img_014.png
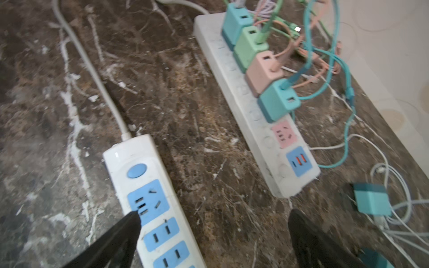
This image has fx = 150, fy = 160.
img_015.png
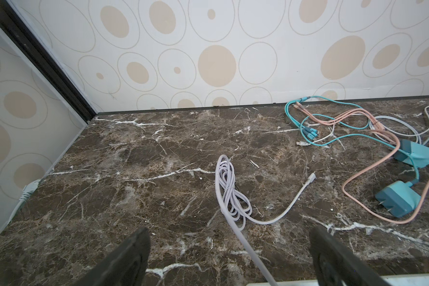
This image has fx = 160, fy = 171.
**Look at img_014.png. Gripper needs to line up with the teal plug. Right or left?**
right

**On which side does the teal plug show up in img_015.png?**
right

